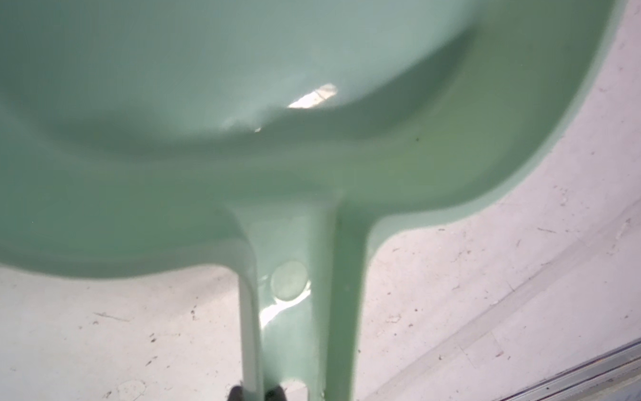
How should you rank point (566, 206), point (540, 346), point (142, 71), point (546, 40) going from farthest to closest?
point (540, 346) → point (566, 206) → point (546, 40) → point (142, 71)

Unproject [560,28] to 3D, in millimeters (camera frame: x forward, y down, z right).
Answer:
(88, -36, 53)

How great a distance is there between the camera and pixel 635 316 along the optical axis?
247mm

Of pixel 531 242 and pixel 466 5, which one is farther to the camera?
pixel 531 242

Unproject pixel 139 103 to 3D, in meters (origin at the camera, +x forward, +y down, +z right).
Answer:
(0.071, -0.022, -0.043)

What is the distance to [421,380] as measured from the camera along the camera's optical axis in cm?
20.5

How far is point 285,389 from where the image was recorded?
9.1 cm

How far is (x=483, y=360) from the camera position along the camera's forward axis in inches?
8.47

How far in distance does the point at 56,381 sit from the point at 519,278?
0.714 feet

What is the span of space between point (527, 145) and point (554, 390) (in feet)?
0.927

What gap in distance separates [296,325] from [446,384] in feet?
0.599

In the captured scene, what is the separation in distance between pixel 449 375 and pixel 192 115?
21.3 centimetres

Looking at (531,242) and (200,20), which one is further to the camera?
(531,242)

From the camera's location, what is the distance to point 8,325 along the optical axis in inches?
3.59

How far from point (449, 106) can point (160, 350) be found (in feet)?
0.434

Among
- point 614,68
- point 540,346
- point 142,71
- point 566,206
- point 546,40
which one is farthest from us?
point 540,346

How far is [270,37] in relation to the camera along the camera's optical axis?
79 millimetres

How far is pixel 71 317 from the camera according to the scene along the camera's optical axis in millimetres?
99

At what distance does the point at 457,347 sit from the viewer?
0.644ft

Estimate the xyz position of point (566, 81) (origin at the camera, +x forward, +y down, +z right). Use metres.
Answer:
(0.087, -0.025, 0.054)

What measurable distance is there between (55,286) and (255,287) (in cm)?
8.0

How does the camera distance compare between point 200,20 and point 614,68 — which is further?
point 614,68

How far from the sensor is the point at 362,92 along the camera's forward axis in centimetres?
9.3
